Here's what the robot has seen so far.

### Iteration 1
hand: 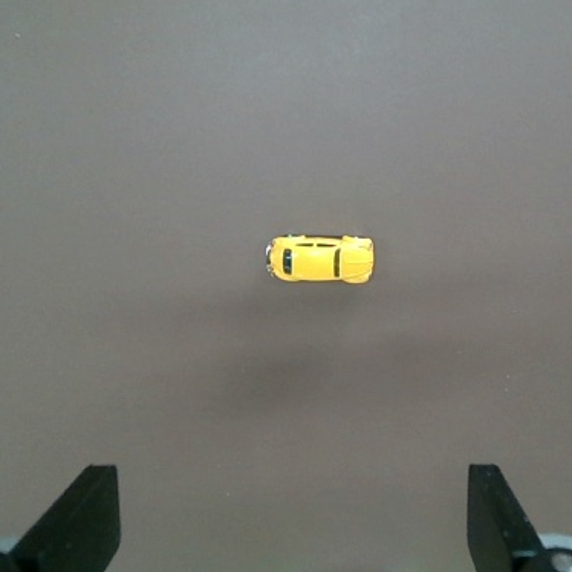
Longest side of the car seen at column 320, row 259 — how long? 10.7 cm
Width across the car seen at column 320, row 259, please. 4.7 cm

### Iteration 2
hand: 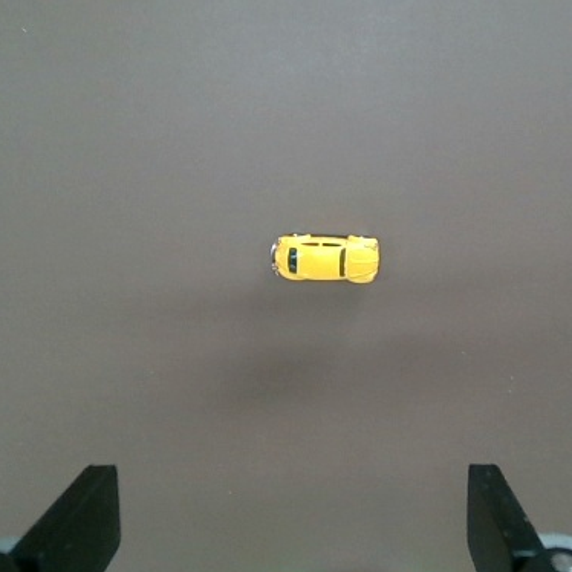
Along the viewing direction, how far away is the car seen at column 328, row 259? 59.2 cm
